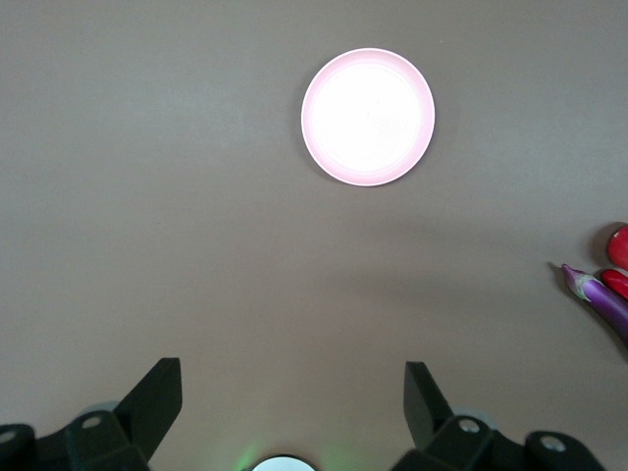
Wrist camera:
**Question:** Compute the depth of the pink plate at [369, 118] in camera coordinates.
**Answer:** 58.1 cm

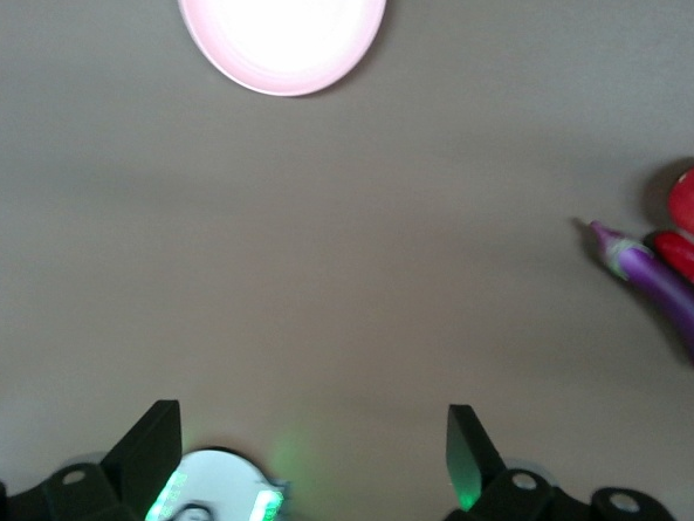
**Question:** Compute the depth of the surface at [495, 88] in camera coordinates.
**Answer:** 44.9 cm

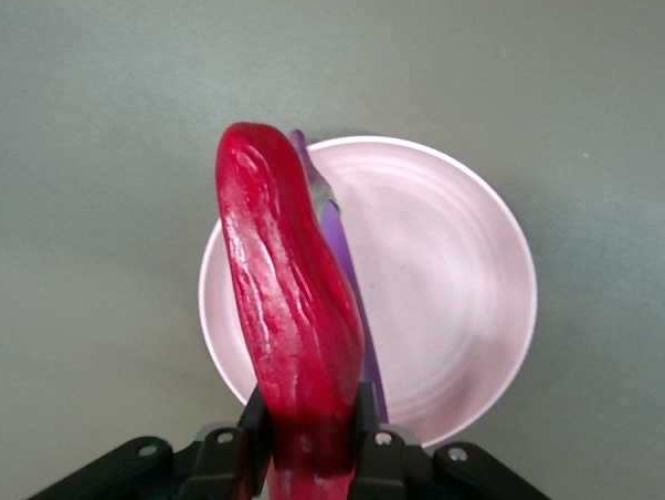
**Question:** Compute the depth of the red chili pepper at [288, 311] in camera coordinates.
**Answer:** 12.2 cm

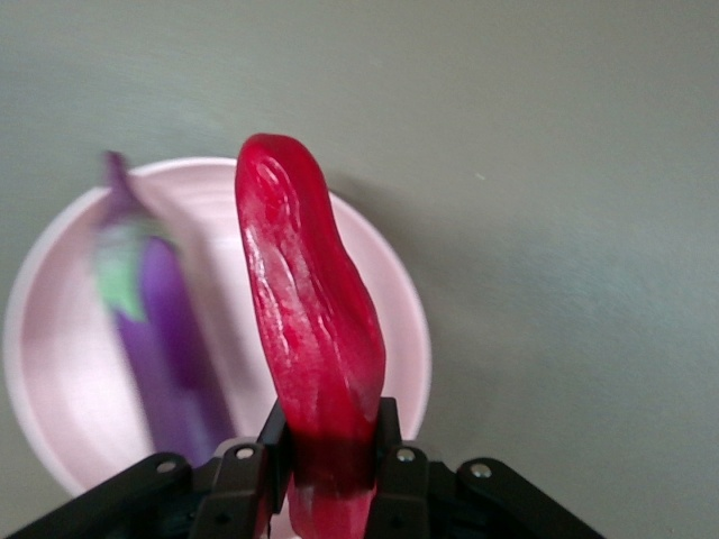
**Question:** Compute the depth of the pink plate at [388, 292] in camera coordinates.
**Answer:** 20.8 cm

